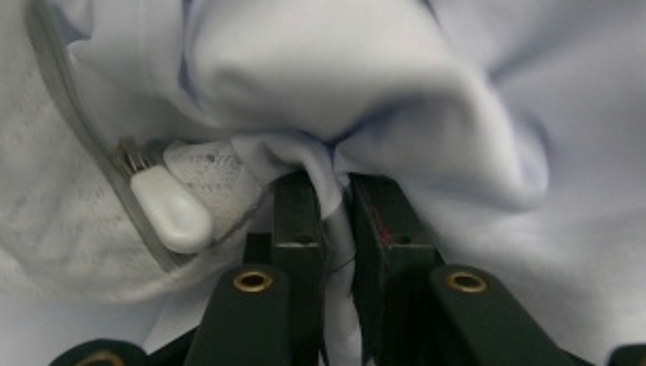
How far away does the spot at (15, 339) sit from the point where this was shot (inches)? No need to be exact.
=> 6 inches
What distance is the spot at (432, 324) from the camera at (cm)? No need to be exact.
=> 7 centimeters
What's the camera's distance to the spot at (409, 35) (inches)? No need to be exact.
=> 3 inches
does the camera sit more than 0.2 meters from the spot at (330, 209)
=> No
